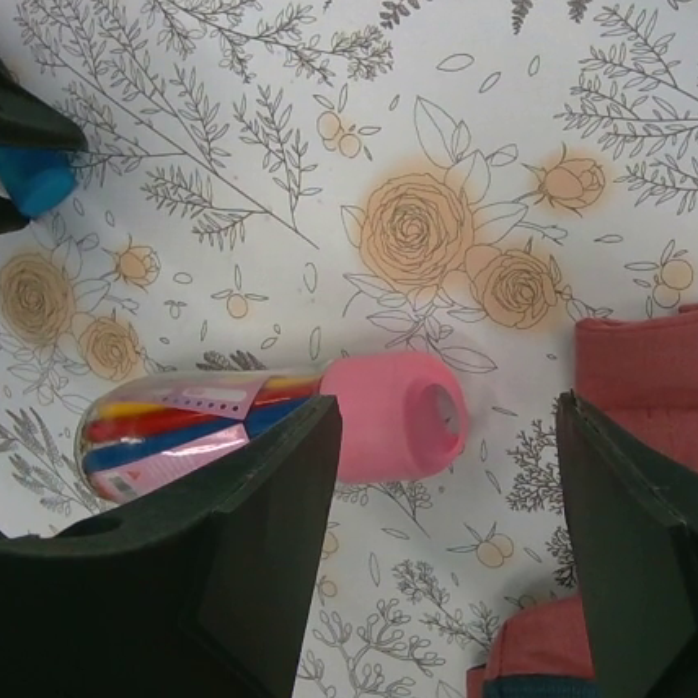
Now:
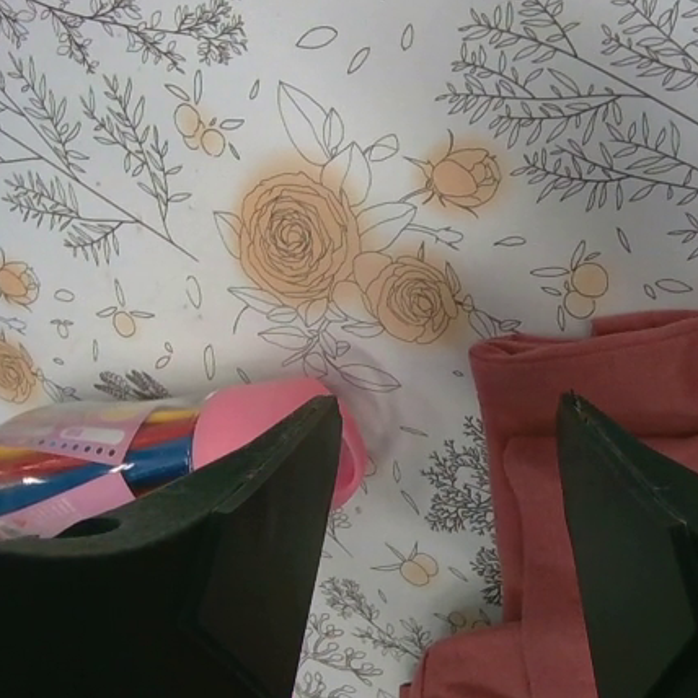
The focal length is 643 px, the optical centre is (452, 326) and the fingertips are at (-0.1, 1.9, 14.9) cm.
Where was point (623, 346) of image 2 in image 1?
out of view
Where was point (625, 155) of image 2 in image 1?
out of view
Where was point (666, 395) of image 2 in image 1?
out of view
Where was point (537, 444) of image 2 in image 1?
[627, 416]
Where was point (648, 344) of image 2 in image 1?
out of view
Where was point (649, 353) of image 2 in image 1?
out of view
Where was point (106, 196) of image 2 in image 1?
[241, 189]
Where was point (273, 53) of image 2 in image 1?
[415, 73]
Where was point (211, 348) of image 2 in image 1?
[319, 330]
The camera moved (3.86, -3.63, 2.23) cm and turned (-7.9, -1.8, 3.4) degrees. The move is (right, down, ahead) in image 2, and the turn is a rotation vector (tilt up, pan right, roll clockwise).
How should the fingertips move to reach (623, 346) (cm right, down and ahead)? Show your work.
Same point in image 1: out of view, so can't triangulate
Depth by eye ≈ 15.4 cm
Right of the camera = (x − centre x) × depth ÷ focal length = (623 − 452) × 15.4 ÷ 643 = 4.1 cm
Down from the camera = (y − centre y) × depth ÷ focal length = (346 − 326) × 15.4 ÷ 643 = 0.5 cm
From the fingertips = (right, down, depth) − fingertips = (4.1, 0.5, 15.4) − (-0.1, 1.9, 14.9) = (4.2, -1.4, 0.5) cm
Between the fingers? maybe
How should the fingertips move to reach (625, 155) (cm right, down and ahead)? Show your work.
Same point in image 1: out of view, so can't triangulate
Depth by eye ≈ 16.4 cm
Right of the camera = (x − centre x) × depth ÷ focal length = (625 − 452) × 16.4 ÷ 643 = 4.4 cm
Down from the camera = (y − centre y) × depth ÷ focal length = (155 − 326) × 16.4 ÷ 643 = -4.4 cm
From the fingertips = (right, down, depth) − fingertips = (4.4, -4.4, 16.4) − (-0.1, 1.9, 14.9) = (4.5, -6.3, 1.5) cm
Between the fingers? no
